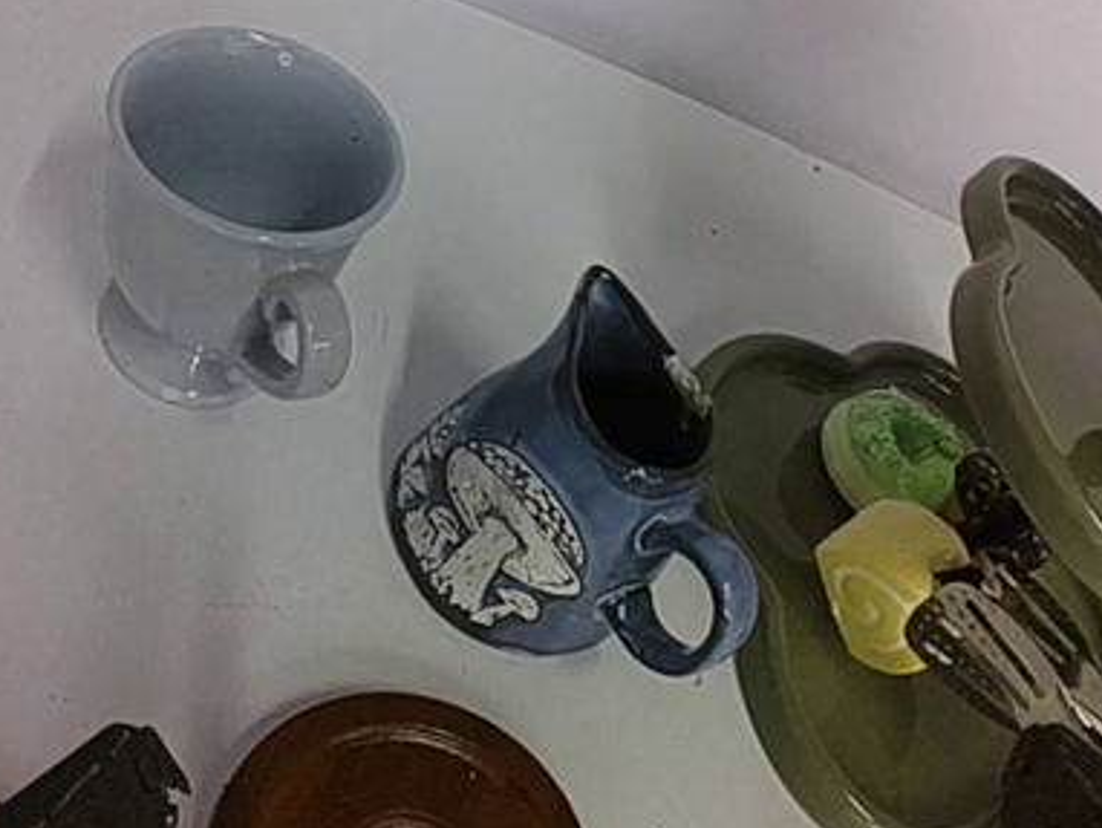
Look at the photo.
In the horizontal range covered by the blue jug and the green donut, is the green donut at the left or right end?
right

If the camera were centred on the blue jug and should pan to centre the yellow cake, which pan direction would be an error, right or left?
left

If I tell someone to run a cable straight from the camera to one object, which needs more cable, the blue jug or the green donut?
the green donut

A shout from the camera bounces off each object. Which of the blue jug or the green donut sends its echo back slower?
the green donut

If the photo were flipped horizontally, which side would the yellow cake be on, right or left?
left

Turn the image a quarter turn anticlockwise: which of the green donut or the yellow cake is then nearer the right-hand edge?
the yellow cake

